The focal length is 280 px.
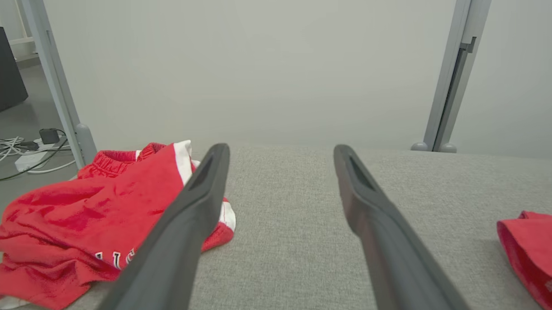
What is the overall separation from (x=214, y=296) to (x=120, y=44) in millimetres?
710

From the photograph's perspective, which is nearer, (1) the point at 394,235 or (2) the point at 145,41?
(1) the point at 394,235

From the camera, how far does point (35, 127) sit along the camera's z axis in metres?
1.393

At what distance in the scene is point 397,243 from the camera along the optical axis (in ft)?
0.214

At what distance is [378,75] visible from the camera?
62.2 centimetres

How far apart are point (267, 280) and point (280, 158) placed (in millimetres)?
198

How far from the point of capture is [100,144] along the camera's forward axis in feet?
2.862

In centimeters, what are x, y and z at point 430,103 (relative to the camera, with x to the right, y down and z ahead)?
(37.4, -12.3, 63.4)

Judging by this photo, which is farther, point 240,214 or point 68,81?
point 68,81

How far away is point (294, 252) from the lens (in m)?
0.247

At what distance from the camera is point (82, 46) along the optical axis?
715 millimetres

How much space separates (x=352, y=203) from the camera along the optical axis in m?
0.081

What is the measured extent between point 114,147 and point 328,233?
0.823m

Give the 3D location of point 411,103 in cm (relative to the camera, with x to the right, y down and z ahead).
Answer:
(32.9, -12.6, 64.0)

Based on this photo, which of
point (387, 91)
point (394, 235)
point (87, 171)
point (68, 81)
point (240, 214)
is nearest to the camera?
point (394, 235)

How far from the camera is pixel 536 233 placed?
0.659 feet

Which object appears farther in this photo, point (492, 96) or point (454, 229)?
point (492, 96)

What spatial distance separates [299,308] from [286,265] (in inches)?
1.46

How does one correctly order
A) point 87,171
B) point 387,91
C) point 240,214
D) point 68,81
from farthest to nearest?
point 68,81, point 387,91, point 87,171, point 240,214

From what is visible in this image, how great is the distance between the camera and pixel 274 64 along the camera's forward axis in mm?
652

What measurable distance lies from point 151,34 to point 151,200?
1.804ft

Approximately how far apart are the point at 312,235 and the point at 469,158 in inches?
11.31

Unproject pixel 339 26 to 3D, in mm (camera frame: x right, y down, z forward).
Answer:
(142, -286, 583)
